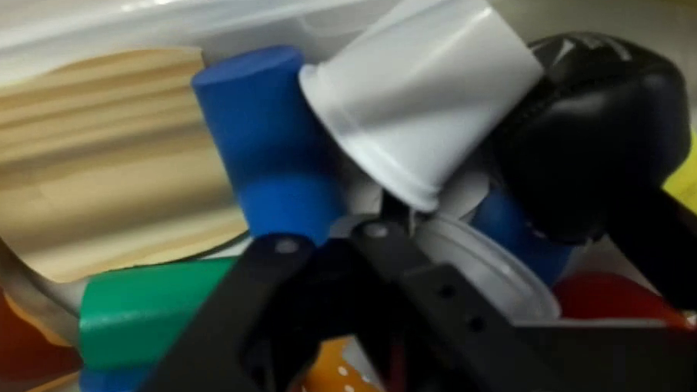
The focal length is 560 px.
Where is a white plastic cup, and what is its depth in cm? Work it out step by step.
Pixel: (424, 84)
Endpoints: (348, 157), (502, 17)
Size in the image = sqrt((502 - 348)^2 + (157 - 17)^2) = 208 px
True size ≈ 4.9 cm
Distance = focal length * true size / size in the image = 560 * 4.9 / 208 = 13.2 cm
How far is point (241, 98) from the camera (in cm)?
14.1
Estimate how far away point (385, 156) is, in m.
0.134
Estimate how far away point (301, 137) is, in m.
0.147
